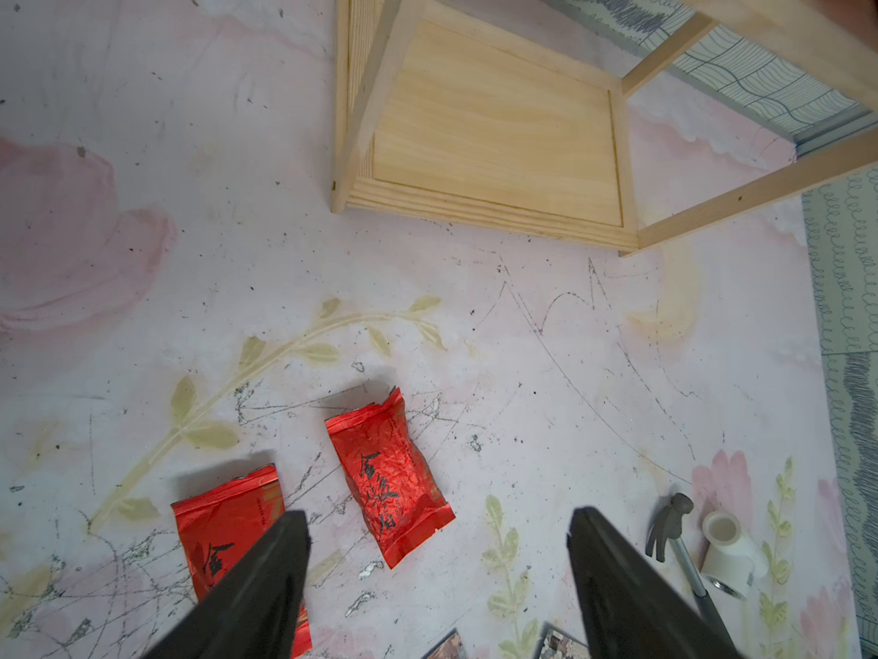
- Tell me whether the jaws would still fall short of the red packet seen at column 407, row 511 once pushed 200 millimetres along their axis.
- No
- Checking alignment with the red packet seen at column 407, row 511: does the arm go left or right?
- Left
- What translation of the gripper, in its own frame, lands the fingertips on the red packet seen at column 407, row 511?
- Left 21 millimetres, then down 126 millimetres, then forward 102 millimetres
